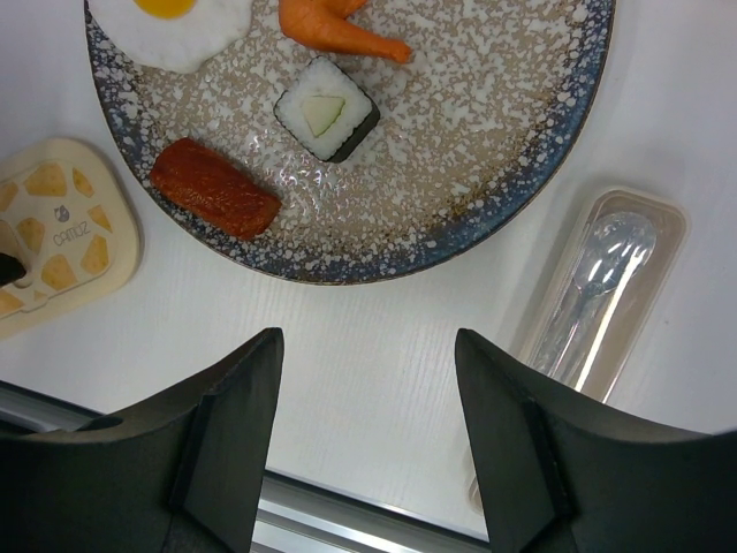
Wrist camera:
How far to go forward till I'm level with the speckled plate located at (485, 112) in cm? Number only.
13.8

Is the sushi roll located at (326, 112) less than 20 cm away from the gripper tips or not? Write 1 for yes and 0 for no.
1

Relative to the hand, does the speckled plate located at (485, 112) fall on the left or right?
right

